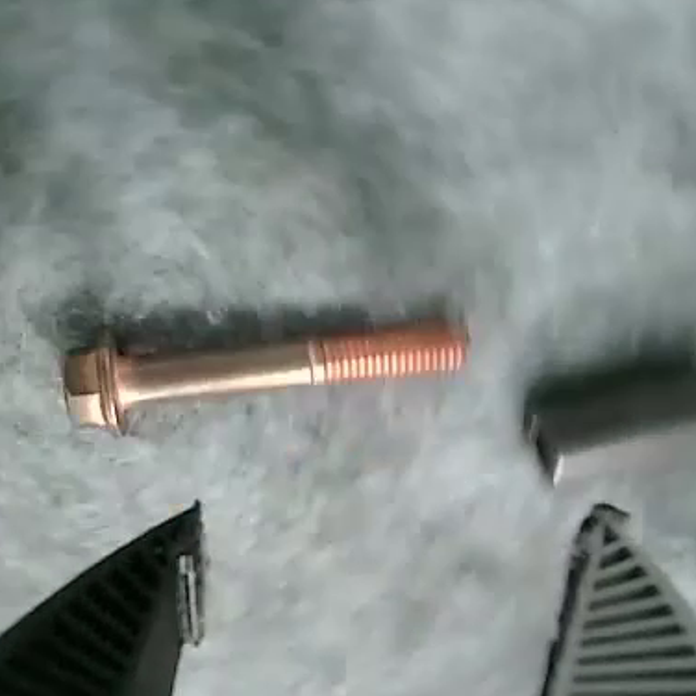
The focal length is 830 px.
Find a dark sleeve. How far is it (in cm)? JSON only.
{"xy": [626, 406], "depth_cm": 15.2}
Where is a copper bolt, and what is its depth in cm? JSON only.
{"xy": [265, 363], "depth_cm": 16.1}
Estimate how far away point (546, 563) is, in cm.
18.0
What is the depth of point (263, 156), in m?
0.148
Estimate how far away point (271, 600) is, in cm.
18.6
